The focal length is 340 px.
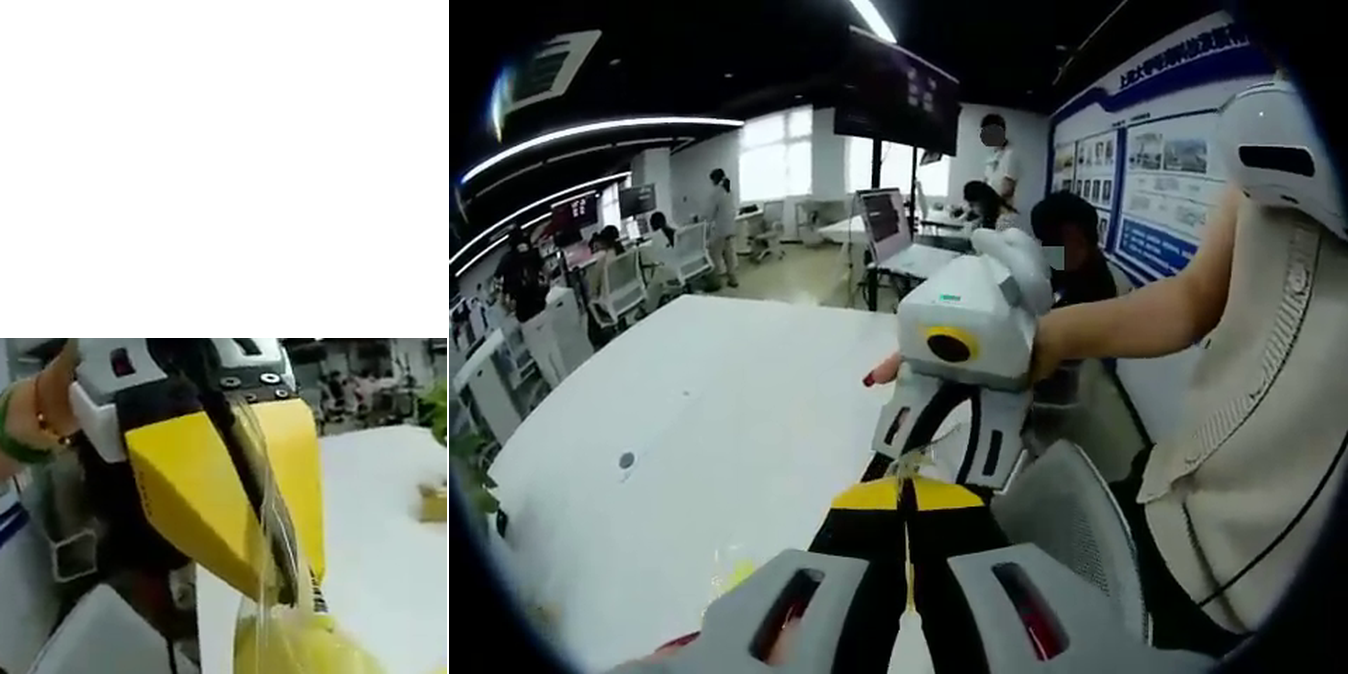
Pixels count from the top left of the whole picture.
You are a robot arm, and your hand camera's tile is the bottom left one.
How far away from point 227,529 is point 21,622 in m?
2.045

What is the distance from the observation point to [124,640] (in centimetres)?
33.6

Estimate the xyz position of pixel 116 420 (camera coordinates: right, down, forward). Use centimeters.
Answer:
(-3.1, -2.4, 9.3)

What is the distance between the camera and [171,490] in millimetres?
74

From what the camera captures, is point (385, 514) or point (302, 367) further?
point (302, 367)

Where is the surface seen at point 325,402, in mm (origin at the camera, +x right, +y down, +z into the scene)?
(1561, -1707, 5228)

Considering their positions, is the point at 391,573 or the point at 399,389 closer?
the point at 391,573

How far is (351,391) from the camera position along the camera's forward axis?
5.023m

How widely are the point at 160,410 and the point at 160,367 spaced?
0.025 m

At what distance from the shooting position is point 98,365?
104 mm

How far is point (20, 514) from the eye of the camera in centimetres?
179.2

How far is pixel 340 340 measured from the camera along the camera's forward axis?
4.871 m

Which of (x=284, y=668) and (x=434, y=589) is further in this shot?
(x=434, y=589)

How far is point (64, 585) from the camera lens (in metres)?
1.924

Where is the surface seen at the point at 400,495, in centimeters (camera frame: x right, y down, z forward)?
(42.4, -3.4, 75.9)

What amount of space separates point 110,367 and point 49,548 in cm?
204.9

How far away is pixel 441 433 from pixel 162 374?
734mm

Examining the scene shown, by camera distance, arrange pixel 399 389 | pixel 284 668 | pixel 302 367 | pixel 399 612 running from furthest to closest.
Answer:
pixel 302 367 > pixel 399 389 > pixel 399 612 > pixel 284 668

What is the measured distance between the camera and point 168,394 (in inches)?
3.58

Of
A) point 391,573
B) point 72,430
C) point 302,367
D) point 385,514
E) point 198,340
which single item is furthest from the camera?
point 302,367

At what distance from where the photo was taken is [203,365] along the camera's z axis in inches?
4.30

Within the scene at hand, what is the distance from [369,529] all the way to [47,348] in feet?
8.254
